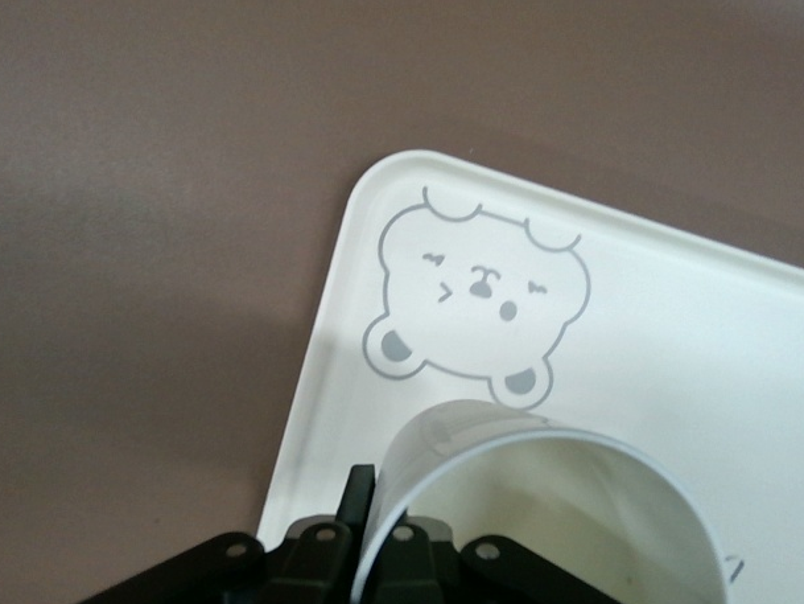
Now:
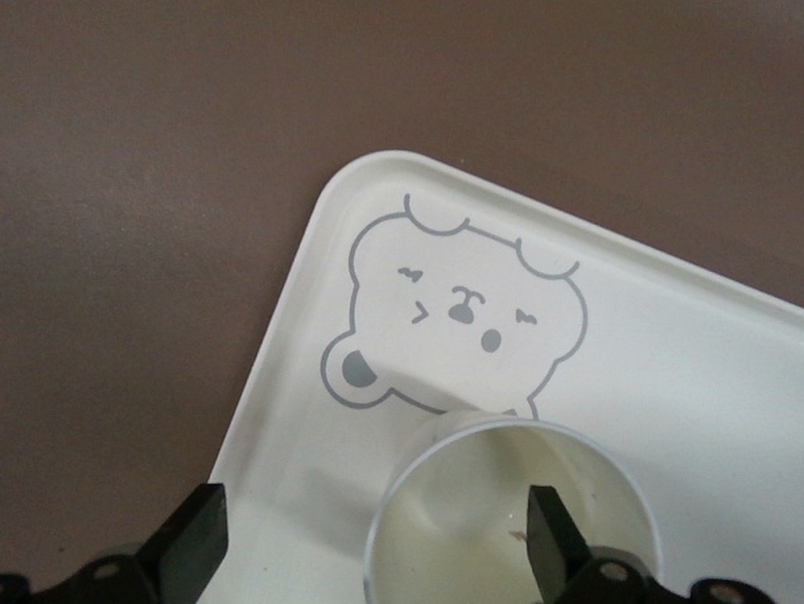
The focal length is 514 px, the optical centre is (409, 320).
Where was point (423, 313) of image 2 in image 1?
[447, 292]
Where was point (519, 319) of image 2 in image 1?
[531, 290]
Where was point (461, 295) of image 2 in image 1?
[479, 273]
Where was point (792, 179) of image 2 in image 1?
[764, 142]
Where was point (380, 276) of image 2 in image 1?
[407, 263]
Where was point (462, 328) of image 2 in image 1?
[482, 302]
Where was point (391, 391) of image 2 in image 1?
[425, 362]
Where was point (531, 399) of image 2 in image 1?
[546, 358]
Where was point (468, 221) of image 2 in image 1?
[480, 206]
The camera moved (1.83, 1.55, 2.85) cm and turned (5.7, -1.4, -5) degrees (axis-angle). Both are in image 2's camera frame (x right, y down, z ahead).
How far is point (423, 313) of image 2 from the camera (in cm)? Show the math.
Same point in image 1: (447, 292)
Lens distortion: small
With the camera's turn undone = (447, 292) rotated by (-5.7, 1.4, 5) degrees = (460, 347)
Shift in x = 460 - 423 = 37 px
Pixels from centre = 460 - 409 = 51 px
Depth = (focal length * move right - pixels from centre * move ahead) / shift = (514 * 1.83 - 51 * 2.85) / 37 = (940.62 - 145.35) / 37 = 795.27 / 37 = 21.5 cm
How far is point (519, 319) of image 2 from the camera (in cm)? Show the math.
Same point in image 1: (531, 290)
Lens distortion: small
With the camera's turn undone = (531, 290) rotated by (-5.7, 1.4, 5) degrees = (544, 352)
Shift in y = 352 - 319 = 33 px
Pixels from centre = 352 - 320 = 32 px
Depth = (focal length * move down - pixels from centre * move ahead) / shift = (514 * 1.55 - 32 * 2.85) / 33 = (796.7 - 91.2) / 33 = 705.5 / 33 = 21.4 cm
